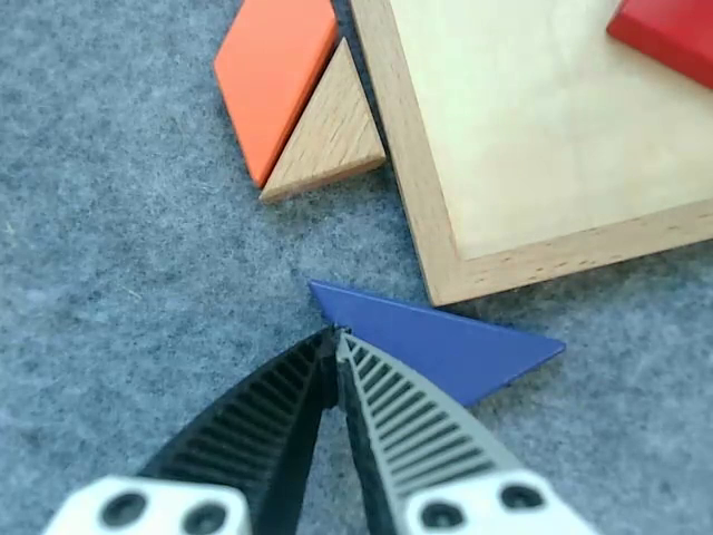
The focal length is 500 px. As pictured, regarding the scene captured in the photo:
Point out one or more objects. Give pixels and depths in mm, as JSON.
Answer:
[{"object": "bare-wood triangle", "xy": [329, 138], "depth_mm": 127}]

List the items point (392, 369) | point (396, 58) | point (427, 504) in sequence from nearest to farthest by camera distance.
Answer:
point (427, 504) → point (392, 369) → point (396, 58)

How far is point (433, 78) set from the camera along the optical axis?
13.4 centimetres

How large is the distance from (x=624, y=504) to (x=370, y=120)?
11.4 cm

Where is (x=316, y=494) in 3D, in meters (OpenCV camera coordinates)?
(-0.010, 0.057, 0.127)

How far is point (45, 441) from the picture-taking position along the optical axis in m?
0.13

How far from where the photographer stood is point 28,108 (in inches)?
5.56

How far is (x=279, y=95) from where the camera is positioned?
0.422 feet

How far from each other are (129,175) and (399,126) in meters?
0.07

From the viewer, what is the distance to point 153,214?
0.14 meters

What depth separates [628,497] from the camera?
125mm

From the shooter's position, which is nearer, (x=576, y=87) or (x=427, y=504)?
(x=427, y=504)

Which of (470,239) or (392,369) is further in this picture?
(470,239)

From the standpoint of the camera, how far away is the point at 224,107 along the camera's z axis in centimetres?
13.8

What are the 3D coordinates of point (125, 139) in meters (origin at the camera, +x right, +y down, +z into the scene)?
(-0.063, -0.035, 0.139)

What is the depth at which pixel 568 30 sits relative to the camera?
13.3 cm

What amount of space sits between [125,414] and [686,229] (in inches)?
5.82

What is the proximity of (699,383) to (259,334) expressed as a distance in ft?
0.37
